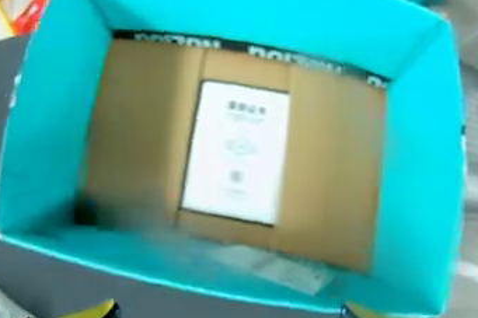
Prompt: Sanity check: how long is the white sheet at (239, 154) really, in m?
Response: 0.164 metres

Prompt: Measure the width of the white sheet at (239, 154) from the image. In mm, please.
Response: 112 millimetres

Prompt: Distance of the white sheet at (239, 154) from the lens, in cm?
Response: 35.0 centimetres

